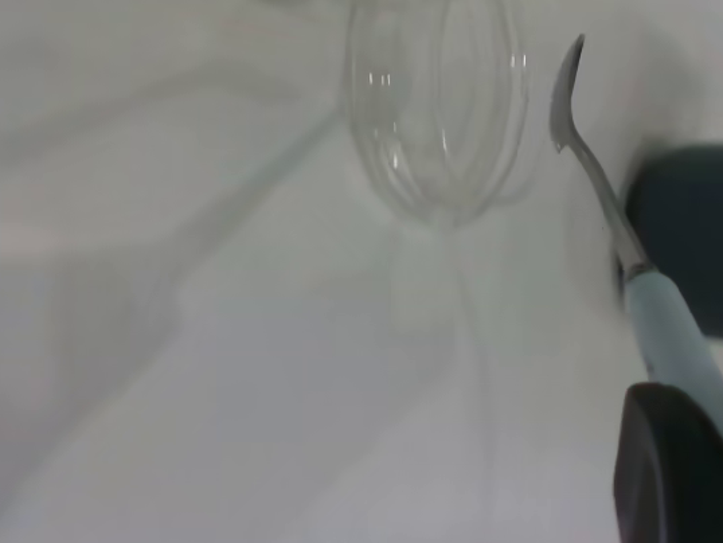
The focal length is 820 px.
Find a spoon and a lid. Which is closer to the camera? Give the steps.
Spoon: at (604, 182), depth ≈ 37.8 cm
Lid: at (434, 116), depth ≈ 26.8 cm
Compare the depths: 26.8 < 37.8
Answer: lid
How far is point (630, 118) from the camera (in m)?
0.394
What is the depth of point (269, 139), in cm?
21.4
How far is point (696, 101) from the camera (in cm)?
46.4
